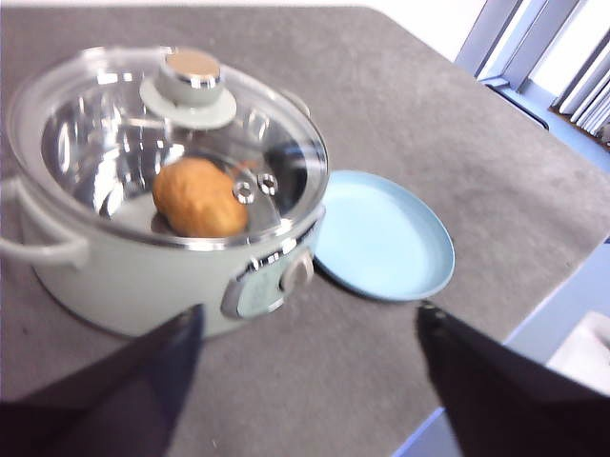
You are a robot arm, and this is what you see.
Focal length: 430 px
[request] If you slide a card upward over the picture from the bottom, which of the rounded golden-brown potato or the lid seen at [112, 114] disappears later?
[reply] The lid.
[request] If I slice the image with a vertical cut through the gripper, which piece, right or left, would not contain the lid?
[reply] Right.
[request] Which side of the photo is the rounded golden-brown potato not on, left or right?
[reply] Right.
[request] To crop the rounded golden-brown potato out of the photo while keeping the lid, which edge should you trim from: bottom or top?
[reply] Bottom.
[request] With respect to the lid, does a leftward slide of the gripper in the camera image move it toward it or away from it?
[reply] Toward it.
